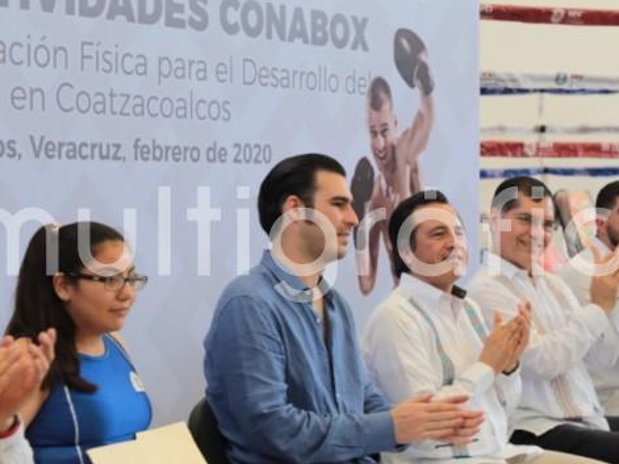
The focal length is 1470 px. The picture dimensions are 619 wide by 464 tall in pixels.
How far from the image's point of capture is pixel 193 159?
403 centimetres

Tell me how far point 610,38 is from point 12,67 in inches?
344

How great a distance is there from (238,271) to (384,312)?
536 mm

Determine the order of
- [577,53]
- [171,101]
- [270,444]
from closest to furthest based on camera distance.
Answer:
[270,444], [171,101], [577,53]

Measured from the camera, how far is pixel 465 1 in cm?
501

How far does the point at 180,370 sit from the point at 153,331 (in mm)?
147

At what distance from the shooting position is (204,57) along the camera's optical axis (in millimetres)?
4047

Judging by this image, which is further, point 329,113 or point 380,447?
point 329,113

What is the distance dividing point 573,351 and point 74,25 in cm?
168

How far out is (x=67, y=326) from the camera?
3.09 meters

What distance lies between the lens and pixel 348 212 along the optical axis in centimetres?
354

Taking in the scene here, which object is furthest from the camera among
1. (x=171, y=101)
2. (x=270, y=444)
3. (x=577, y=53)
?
(x=577, y=53)

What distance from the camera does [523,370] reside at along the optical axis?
4.23m

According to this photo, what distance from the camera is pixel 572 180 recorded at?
35.9ft

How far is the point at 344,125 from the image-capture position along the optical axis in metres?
4.54

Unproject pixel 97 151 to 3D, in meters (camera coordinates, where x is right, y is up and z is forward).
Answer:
(-0.54, 0.20, 3.77)

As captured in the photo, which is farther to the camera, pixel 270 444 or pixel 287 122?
pixel 287 122

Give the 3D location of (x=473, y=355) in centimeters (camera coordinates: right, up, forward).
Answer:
(44, -33, 396)

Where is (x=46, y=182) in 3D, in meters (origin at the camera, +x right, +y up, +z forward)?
(-0.65, 0.12, 3.65)

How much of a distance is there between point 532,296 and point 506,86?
72.9 inches

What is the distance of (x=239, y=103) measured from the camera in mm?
4149

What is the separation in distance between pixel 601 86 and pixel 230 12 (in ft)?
8.91
